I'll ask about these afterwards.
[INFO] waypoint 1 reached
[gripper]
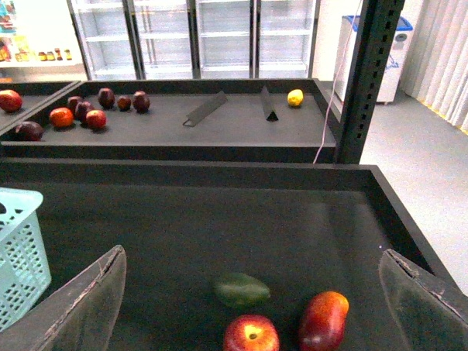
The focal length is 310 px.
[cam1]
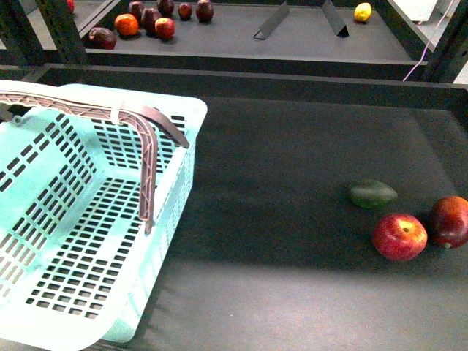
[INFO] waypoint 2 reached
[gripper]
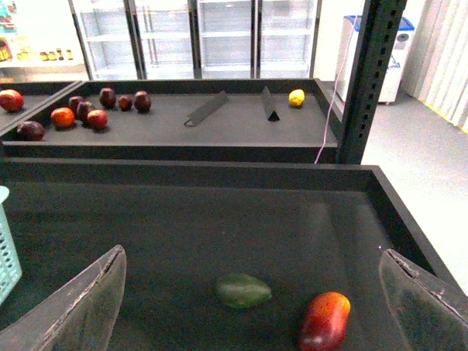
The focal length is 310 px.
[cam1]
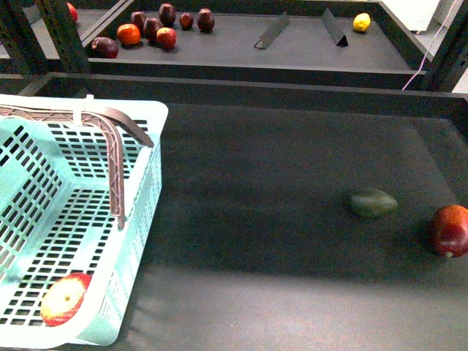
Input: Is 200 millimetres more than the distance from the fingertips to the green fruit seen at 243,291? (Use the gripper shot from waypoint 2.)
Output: No.
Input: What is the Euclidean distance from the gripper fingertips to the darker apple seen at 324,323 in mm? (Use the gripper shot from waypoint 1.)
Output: The fingertips are 425 millimetres from the darker apple seen at 324,323.
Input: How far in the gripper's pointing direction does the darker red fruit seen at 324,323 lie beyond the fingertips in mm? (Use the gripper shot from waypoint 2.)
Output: About 222 millimetres, forward only.
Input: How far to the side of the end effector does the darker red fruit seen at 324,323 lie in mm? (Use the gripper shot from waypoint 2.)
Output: My estimate is 137 millimetres right.
